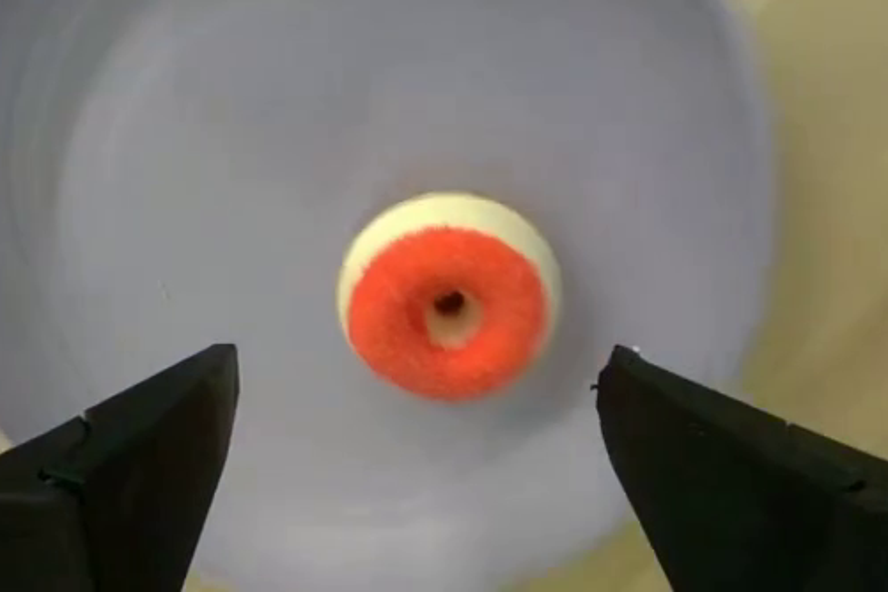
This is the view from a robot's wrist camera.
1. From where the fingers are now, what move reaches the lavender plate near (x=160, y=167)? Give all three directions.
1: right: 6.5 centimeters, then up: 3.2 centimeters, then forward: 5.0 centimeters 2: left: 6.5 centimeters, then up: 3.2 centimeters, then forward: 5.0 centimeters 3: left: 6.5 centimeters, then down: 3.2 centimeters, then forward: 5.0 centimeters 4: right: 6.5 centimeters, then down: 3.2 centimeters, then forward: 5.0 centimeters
2
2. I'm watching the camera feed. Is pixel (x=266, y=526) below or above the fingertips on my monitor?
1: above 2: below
2
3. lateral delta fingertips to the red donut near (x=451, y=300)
right: 0.6 centimeters
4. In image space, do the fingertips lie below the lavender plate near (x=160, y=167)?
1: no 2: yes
2
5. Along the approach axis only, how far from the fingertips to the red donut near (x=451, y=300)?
1.8 centimeters
